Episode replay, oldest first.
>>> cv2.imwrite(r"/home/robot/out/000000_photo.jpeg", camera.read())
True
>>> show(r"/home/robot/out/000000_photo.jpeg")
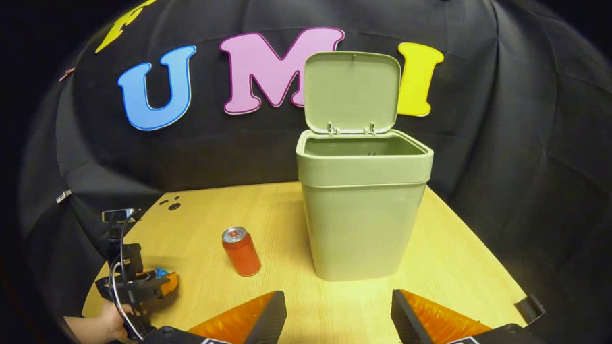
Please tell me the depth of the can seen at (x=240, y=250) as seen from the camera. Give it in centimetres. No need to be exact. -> 39
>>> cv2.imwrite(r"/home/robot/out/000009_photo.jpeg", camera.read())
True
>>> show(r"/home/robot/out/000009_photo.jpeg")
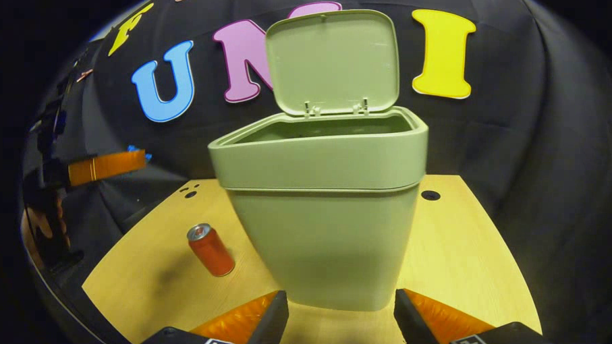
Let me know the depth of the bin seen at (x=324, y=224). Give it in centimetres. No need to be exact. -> 19
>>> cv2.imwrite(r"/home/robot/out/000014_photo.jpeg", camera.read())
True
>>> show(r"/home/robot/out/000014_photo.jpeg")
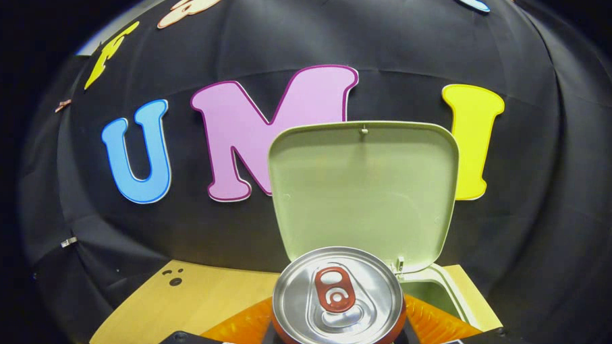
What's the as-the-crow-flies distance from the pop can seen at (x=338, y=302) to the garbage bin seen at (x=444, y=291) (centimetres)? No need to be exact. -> 19
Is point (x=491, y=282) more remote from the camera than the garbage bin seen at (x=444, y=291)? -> Yes.
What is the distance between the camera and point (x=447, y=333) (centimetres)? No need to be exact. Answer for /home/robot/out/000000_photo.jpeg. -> 6
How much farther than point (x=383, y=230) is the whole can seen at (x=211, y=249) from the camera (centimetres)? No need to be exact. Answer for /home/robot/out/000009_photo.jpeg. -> 18
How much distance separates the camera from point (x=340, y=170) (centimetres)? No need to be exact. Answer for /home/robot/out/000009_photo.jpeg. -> 16
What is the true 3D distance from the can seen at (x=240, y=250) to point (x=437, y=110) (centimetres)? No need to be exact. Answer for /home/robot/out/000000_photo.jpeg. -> 76
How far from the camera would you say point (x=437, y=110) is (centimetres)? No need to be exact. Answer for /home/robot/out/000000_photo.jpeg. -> 62
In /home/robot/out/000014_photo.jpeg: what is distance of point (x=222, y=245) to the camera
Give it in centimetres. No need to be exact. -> 59
